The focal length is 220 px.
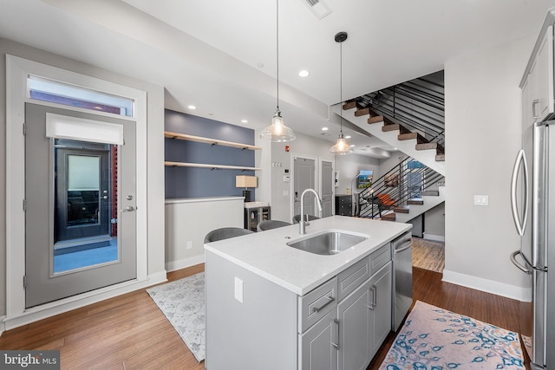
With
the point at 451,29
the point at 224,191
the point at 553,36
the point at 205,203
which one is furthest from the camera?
the point at 224,191

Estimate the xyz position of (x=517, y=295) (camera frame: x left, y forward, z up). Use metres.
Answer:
(-2.72, 2.45, -1.25)

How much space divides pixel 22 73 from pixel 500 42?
5053 millimetres

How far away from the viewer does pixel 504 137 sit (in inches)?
98.4

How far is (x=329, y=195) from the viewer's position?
6.70 meters

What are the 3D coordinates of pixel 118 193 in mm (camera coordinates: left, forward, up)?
(1925, 2613, -105)

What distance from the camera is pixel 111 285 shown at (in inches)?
101

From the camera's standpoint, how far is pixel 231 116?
4.14 meters

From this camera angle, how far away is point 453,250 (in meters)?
2.84

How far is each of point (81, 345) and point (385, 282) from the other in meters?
2.57

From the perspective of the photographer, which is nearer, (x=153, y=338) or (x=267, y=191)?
(x=153, y=338)

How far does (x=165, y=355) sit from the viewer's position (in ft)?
5.65

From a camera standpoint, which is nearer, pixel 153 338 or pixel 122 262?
pixel 153 338

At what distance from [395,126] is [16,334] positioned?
18.4 feet

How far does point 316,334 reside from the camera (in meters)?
1.02

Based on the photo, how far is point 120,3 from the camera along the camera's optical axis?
6.33 ft

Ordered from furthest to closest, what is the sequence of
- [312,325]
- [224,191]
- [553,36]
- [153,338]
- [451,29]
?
[224,191] → [451,29] → [153,338] → [553,36] → [312,325]

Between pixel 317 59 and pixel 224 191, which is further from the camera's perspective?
pixel 224 191

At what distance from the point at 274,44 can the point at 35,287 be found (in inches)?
139

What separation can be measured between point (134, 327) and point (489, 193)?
413cm

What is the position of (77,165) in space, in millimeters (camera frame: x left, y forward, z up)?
(2203, 2381, 220)

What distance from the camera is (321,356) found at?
104 centimetres

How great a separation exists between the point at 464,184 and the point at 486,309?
143cm
